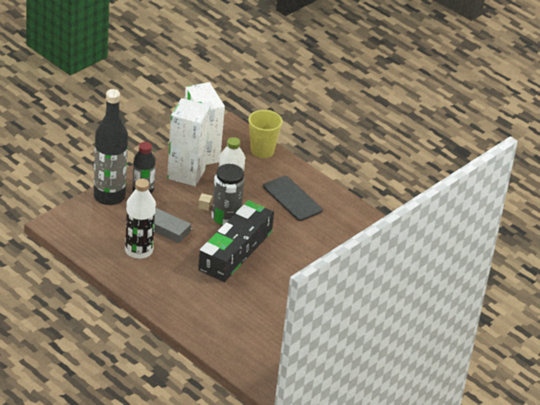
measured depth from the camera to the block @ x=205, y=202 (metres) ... 4.35
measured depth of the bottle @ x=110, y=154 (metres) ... 4.25
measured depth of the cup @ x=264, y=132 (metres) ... 4.47
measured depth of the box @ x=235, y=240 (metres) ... 4.19
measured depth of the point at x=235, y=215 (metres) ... 4.26
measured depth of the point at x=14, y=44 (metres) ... 6.38
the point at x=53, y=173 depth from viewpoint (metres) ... 5.86
